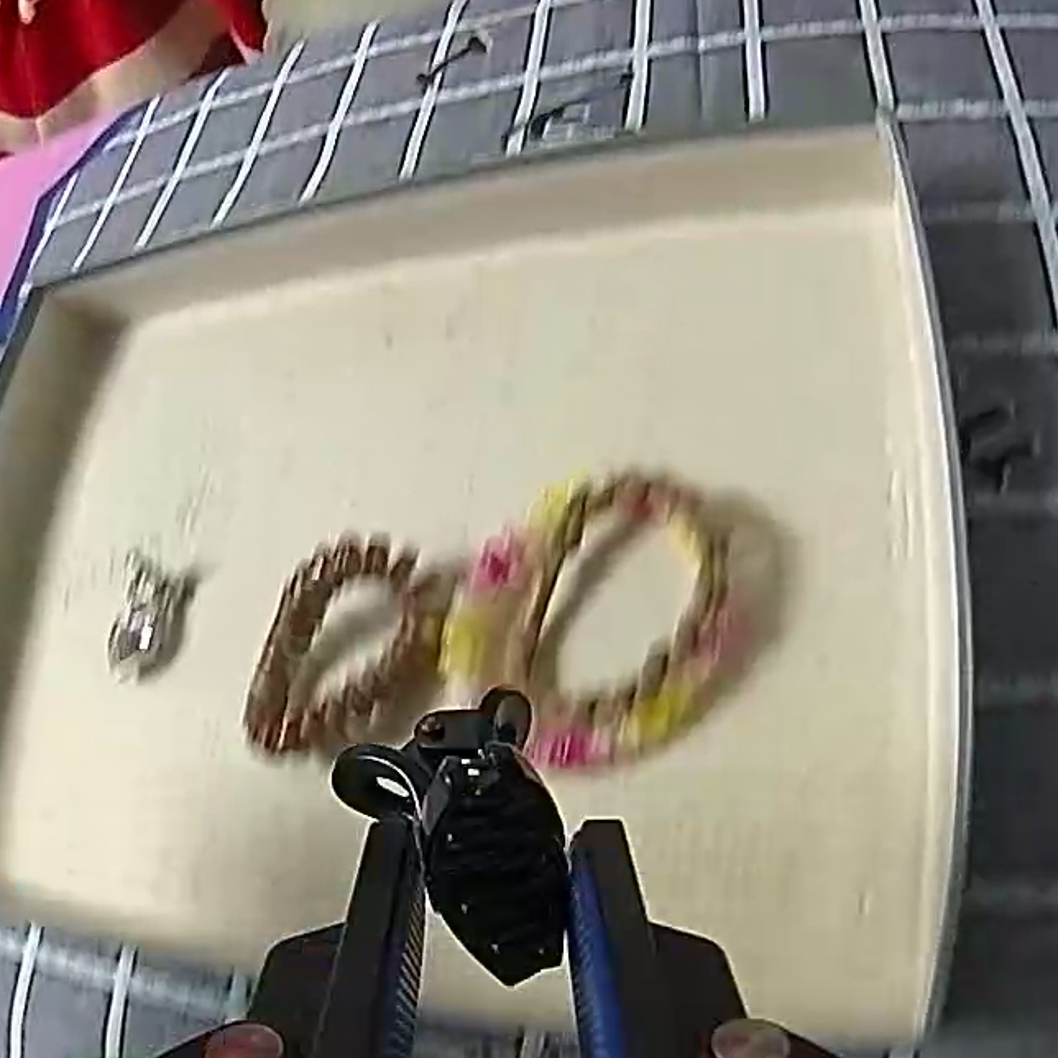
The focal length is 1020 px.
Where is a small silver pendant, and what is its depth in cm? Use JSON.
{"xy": [153, 618], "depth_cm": 28.2}
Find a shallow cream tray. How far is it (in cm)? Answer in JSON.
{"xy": [720, 314], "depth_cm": 25.1}
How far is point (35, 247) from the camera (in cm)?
41.1
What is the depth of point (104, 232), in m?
0.387
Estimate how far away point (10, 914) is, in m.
0.276
